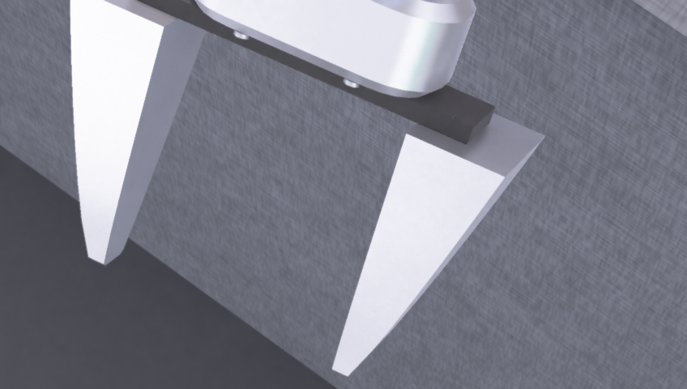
<question>What distance separates pixel <257, 258> from the camera?</question>
<answer>About 1475mm</answer>
<question>Tell me the distance between the camera and pixel <125, 7>.</question>
<answer>About 780mm</answer>
<question>what is distance of pixel <394, 141> to the camera</question>
<answer>About 1120mm</answer>
<question>How much further away from here is pixel <552, 147> than pixel <464, 238>?</question>
<answer>About 204mm</answer>
<question>From where this photo was taken, how far away is pixel <414, 83>?</question>
<answer>About 763mm</answer>
<question>Along the viewing direction, how far away is pixel <147, 183>?</question>
<answer>About 828mm</answer>
